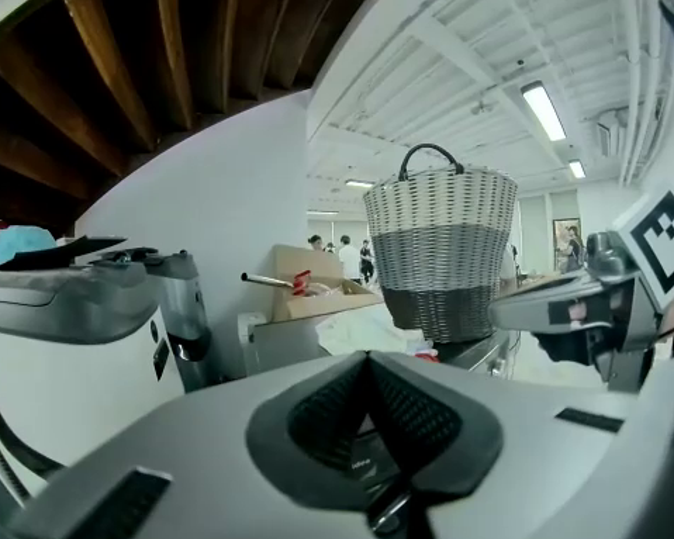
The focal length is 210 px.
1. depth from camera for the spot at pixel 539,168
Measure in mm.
2716 mm
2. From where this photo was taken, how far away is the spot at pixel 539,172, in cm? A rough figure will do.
287 cm
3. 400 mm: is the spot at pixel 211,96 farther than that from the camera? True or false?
true
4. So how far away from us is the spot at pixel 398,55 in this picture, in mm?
1168 mm
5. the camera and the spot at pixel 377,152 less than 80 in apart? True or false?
false
